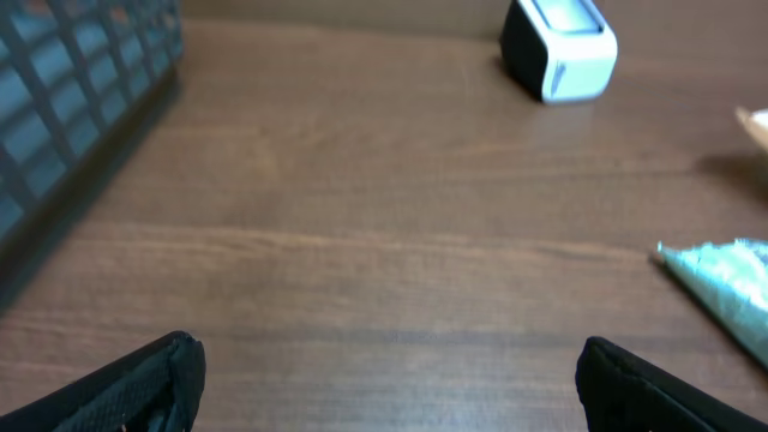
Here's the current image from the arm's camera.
How far left or right of the fingertips is the teal packet?
A. right: 20.7 cm B. left: 20.7 cm
A.
How far must you still advance to be level with the teal packet?
A. 12.8 cm B. 49.4 cm C. 31.5 cm D. 20.1 cm
A.
